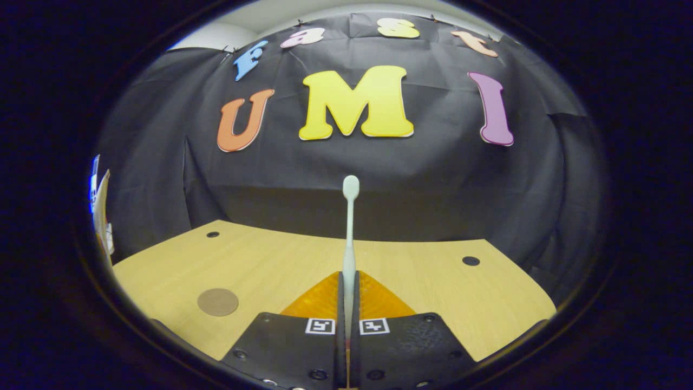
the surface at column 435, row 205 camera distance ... 54.6 centimeters
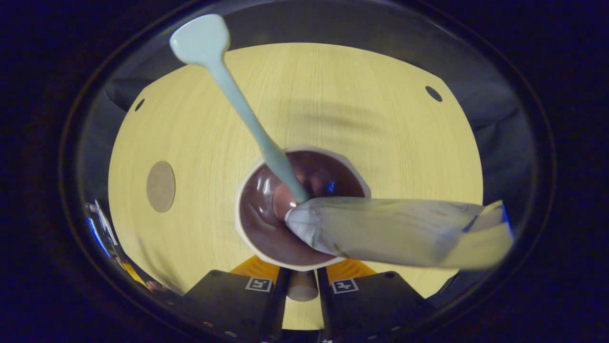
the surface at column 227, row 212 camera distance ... 17.8 centimeters
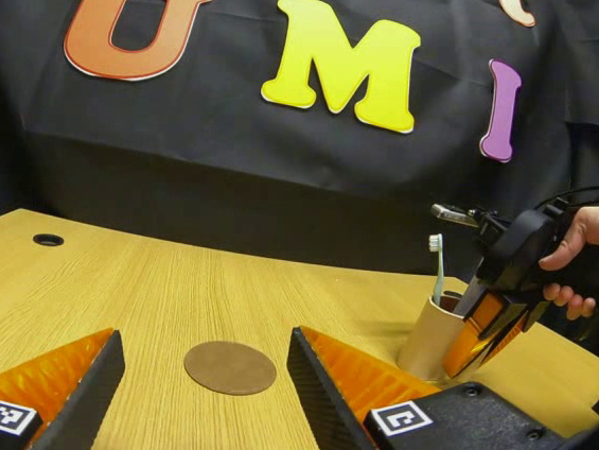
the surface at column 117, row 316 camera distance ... 31.1 centimeters
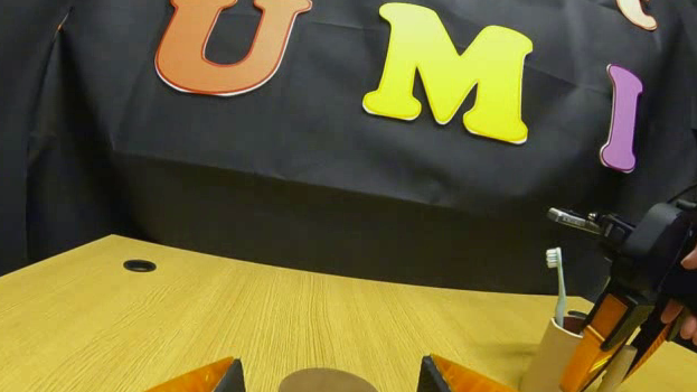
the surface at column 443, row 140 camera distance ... 65.2 centimeters
